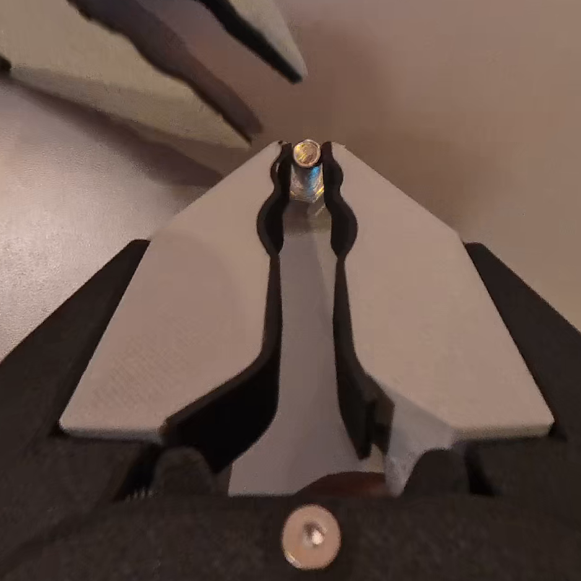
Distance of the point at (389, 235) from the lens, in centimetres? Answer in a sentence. The distance from the camera to the point at (389, 235) is 9.6cm.
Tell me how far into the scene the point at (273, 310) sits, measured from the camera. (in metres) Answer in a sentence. Seen from the camera, the point at (273, 310) lies at a depth of 0.083m.
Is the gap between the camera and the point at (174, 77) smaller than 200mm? Yes
